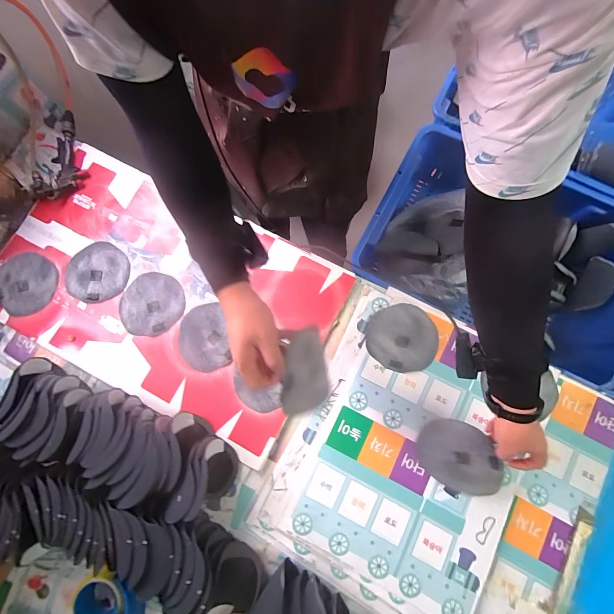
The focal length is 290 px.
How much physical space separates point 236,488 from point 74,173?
2.838ft

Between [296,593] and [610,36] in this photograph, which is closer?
[610,36]

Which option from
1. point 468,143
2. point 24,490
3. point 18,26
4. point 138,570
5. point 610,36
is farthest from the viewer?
point 18,26

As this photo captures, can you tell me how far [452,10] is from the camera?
21.6 centimetres

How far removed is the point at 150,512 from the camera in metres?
0.540

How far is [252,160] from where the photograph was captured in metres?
0.498

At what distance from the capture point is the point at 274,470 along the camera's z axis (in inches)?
23.45

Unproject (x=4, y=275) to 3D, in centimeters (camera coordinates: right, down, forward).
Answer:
(-73.9, -7.6, 69.8)

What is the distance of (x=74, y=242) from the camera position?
0.749m

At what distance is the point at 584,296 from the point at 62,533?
1.257 metres

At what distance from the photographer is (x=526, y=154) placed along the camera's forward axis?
0.251 metres

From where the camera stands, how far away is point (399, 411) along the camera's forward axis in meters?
0.603

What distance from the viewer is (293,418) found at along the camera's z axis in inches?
24.42

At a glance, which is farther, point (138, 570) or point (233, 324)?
point (138, 570)

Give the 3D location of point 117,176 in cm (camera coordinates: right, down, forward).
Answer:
(-49.7, -34.3, 75.1)

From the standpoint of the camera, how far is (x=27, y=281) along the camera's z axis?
0.710 metres

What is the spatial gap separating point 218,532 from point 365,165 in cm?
81.2

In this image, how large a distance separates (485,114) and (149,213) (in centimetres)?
72.3

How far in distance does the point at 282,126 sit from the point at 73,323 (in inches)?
25.51

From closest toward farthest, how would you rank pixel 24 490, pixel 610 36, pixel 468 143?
pixel 610 36 < pixel 468 143 < pixel 24 490

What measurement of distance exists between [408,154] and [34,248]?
98.6 centimetres

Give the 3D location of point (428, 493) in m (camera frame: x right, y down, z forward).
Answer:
(0.246, 0.377, 0.578)

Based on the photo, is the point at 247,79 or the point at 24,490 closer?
the point at 247,79
